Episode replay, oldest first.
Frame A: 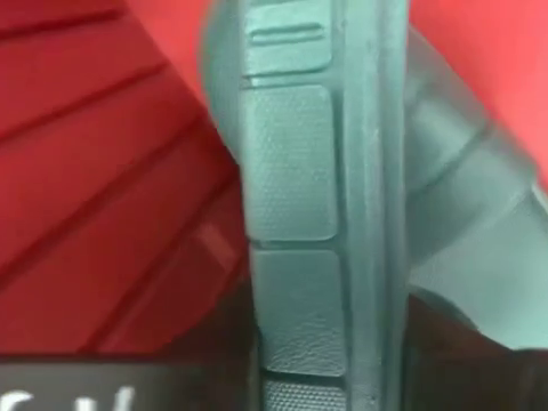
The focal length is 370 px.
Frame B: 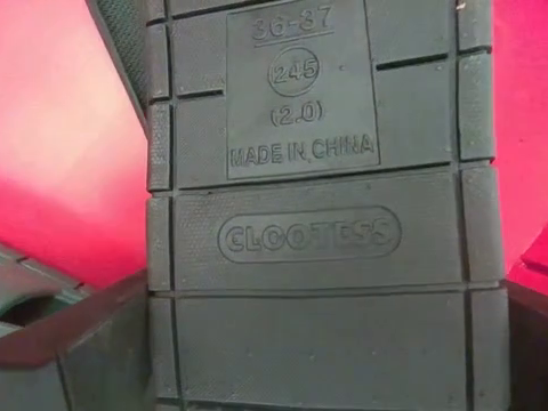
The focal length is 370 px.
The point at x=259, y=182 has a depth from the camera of 3 inches.
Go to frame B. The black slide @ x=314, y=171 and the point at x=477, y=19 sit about 2 inches from each other.
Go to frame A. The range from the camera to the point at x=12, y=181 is 4 inches.
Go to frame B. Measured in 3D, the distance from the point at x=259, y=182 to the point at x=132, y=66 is 5 inches.
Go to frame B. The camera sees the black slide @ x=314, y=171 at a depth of 3 inches.
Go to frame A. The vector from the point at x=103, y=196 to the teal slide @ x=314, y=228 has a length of 4 inches.
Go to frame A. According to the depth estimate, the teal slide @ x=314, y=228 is 3 inches from the camera.
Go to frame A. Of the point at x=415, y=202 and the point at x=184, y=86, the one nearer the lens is the point at x=415, y=202.
